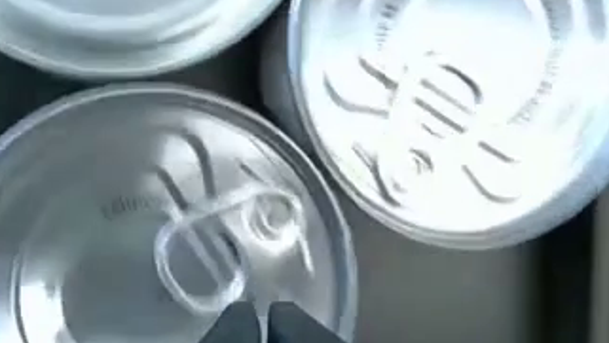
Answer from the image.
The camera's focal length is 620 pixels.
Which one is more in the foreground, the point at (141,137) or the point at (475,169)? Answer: the point at (141,137)
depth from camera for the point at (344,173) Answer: about 15.1 cm
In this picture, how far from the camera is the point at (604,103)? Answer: about 17.0 cm
